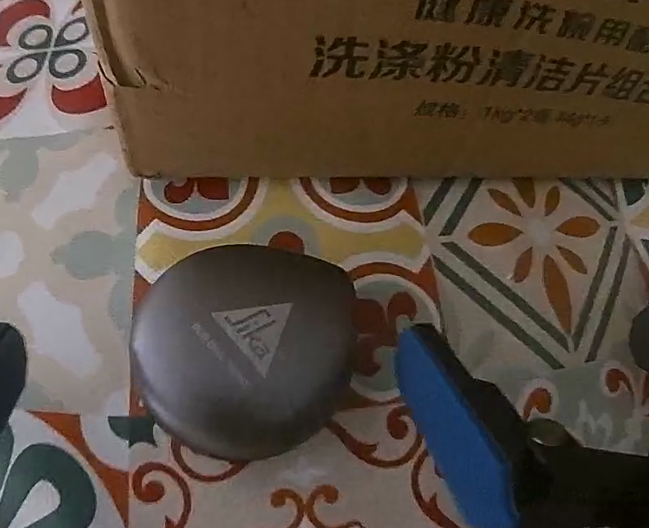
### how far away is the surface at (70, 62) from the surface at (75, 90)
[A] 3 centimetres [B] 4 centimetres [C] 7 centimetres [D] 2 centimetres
[D] 2 centimetres

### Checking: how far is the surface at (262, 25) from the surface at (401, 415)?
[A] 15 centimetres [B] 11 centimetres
[B] 11 centimetres

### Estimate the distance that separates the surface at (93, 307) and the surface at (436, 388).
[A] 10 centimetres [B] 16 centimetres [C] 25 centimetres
[A] 10 centimetres

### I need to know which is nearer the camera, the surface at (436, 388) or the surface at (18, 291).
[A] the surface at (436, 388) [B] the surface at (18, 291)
[A] the surface at (436, 388)

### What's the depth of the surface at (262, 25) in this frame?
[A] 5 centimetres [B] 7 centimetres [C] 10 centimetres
[C] 10 centimetres

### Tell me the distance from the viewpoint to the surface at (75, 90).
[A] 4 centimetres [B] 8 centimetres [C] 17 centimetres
[C] 17 centimetres

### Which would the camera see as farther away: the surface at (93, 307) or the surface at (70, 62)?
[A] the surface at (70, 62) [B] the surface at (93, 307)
[A] the surface at (70, 62)

